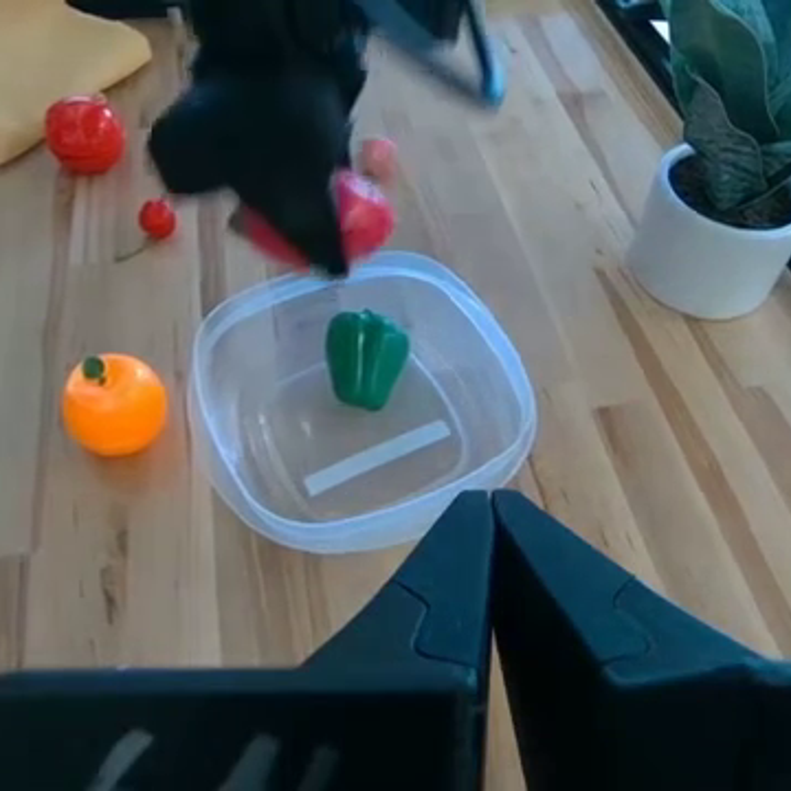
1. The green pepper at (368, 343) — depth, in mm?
398 millimeters
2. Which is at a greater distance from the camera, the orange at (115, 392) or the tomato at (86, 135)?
the tomato
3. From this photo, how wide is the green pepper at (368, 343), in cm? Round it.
4 centimeters
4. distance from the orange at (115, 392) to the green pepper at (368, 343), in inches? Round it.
5 inches
